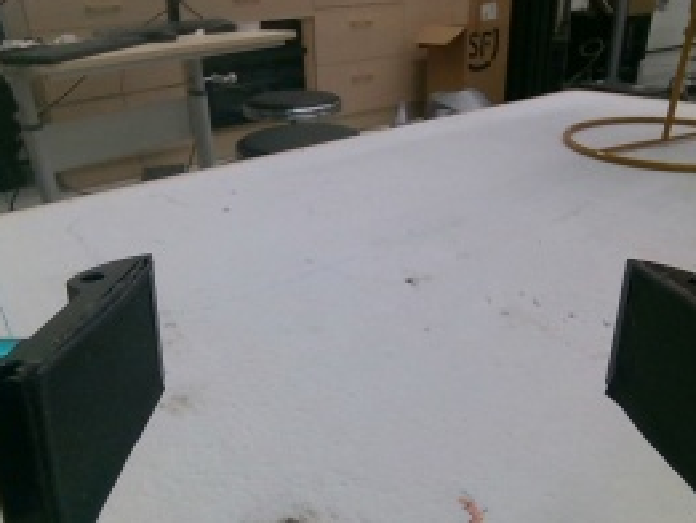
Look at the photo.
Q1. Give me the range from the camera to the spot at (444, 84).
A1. 10.5 ft.

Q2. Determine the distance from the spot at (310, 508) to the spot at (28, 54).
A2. 4.8 ft.

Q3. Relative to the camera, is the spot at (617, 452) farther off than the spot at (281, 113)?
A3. Nope.

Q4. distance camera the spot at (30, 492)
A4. 0.2 ft.

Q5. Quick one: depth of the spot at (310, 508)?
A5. 0.5 ft.

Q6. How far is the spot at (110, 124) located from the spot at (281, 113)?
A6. 1.9 ft.

